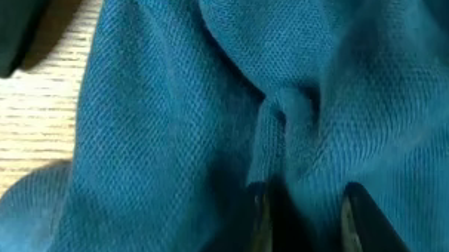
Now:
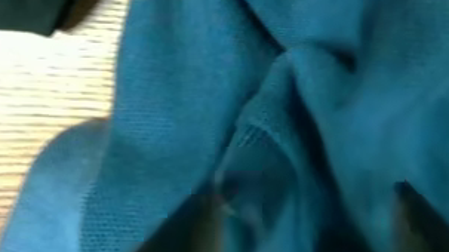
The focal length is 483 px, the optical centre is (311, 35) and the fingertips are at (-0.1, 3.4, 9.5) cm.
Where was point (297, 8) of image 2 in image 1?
[267, 46]
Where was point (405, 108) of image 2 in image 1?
[379, 161]
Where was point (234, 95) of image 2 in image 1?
[203, 142]
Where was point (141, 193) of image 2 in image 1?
out of view
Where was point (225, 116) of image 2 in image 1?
[194, 165]
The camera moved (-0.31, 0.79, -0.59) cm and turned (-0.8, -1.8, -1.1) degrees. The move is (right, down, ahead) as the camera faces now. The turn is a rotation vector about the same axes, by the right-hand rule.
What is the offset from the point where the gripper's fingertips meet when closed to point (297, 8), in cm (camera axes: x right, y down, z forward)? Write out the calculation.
Match in image 1: (267, 46)
Lens distortion: small
Corrected for the turn = (267, 46) rotated by (0.8, 1.8, 1.1) degrees = (282, 39)
Disparity in y = 39 - 8 = 31 px
Pixels from centre = 39 - 35 = 4 px
Depth = (focal length * move down - pixels from centre * move ahead) / disparity = (483 * 0.79 - 4 * (-0.59)) / 31 = (381.57 - (-2.36)) / 31 = 383.93 / 31 = 12.4 cm
Right of the camera = (x - centre x) * depth / focal length = (297 - 311) * 12.4 / 483 = -0.4 cm
Down from the camera = (y - centre y) * depth / focal length = (8 - 35) * 12.4 / 483 = -0.7 cm
Offset = (right, down, depth) - fingertips = (-0.4, -0.7, 12.4) - (-0.1, 3.4, 9.5) = (-0.3, -4.1, 2.9) cm
Is that point where the fingertips would close? no
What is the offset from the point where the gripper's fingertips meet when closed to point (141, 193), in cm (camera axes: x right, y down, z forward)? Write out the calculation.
Match in image 1: out of view, so can't triangulate
Depth by eye: about 12.1 cm
Right of the camera = (x - centre x) * depth / focal length = (141 - 311) * 12.1 / 483 = -4.3 cm
Down from the camera = (y - centre y) * depth / focal length = (193 - 35) * 12.1 / 483 = 4.0 cm
Offset = (right, down, depth) - fingertips = (-4.3, 4.0, 12.1) - (-0.1, 3.4, 9.5) = (-4.2, 0.6, 2.6) cm
Is that point where the fingertips would close? no
